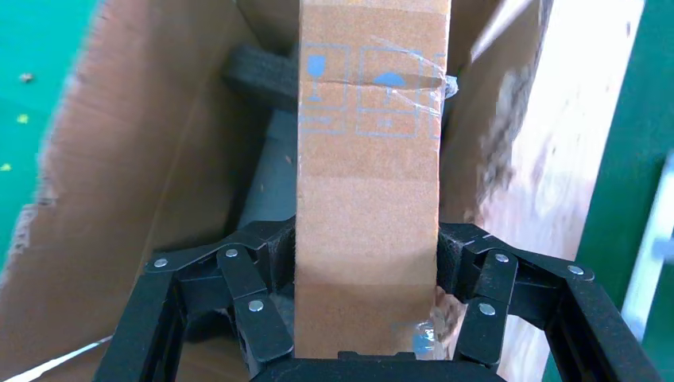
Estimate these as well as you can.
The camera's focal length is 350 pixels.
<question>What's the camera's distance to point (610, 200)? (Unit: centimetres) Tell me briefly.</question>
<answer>Relative to the camera, point (610, 200) sits at a depth of 44.7 centimetres.</answer>
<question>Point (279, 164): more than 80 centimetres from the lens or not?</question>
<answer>nope</answer>
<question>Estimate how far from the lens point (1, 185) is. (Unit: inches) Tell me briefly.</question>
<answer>From where the picture was taken, point (1, 185) is about 20.6 inches away.</answer>
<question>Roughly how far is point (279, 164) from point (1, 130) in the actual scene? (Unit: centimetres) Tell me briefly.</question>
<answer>The distance from point (279, 164) to point (1, 130) is 43.2 centimetres.</answer>
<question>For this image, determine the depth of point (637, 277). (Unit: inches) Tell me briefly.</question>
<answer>The distance from the camera to point (637, 277) is 17.6 inches.</answer>
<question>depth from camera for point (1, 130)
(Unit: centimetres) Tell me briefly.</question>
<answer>The estimated depth of point (1, 130) from the camera is 51.8 centimetres.</answer>
